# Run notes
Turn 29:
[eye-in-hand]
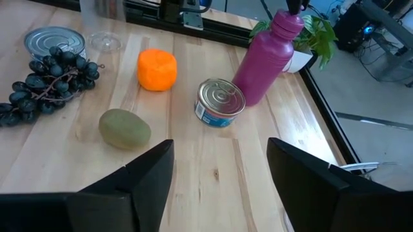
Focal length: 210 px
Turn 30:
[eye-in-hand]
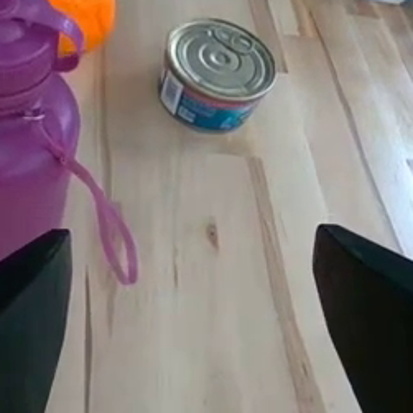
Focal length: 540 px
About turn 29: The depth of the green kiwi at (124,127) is 10.9 inches.
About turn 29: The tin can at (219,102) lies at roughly 14.1 inches from the camera.
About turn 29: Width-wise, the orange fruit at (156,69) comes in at 2.6 inches.
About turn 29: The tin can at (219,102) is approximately 3.3 inches in width.
